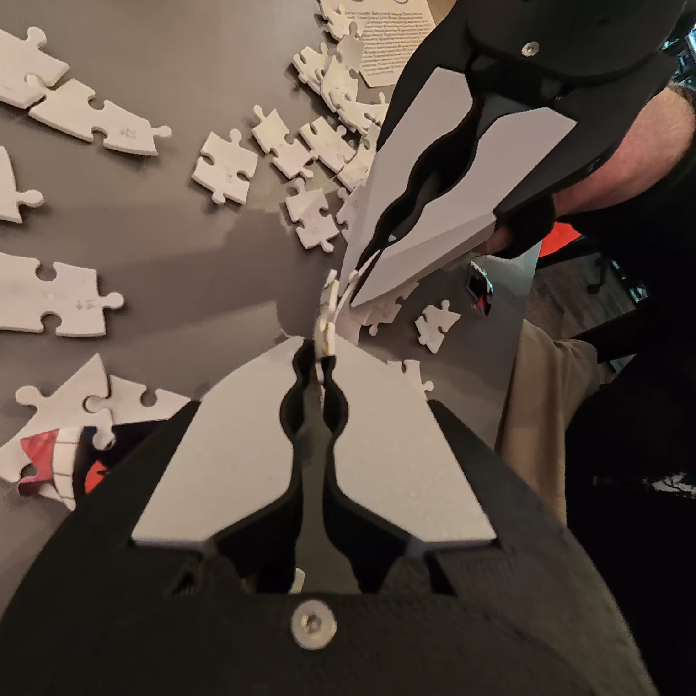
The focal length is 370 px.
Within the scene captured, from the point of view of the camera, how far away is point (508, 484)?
7.5 cm

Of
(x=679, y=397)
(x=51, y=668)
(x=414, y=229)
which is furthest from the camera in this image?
(x=679, y=397)

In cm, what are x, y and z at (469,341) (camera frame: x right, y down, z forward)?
(7.9, -0.3, 25.9)

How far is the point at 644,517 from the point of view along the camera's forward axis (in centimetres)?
23.3

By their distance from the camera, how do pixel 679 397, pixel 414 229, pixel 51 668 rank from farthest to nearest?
1. pixel 679 397
2. pixel 414 229
3. pixel 51 668

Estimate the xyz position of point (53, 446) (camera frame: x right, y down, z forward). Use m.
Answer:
(-0.085, 0.028, 0.096)

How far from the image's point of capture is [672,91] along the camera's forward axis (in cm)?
20.3

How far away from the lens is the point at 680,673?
19.1 cm

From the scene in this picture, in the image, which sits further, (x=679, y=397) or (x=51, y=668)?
(x=679, y=397)

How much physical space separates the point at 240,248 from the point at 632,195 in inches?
8.18

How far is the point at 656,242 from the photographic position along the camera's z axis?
9.79 inches

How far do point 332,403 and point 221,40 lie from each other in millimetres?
204

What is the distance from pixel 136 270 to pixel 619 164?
0.750 ft

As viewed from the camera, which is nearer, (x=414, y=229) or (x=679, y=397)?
(x=414, y=229)

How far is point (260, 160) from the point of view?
7.32 inches

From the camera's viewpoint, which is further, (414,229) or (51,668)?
(414,229)

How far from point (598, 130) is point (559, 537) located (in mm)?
142

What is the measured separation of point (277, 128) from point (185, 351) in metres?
0.131

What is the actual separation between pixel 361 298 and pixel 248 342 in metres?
0.052

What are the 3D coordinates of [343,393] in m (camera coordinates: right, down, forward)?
(-0.002, 0.012, 0.097)

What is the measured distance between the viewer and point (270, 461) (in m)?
0.075

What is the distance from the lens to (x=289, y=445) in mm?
79

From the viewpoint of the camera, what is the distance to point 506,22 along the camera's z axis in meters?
0.156
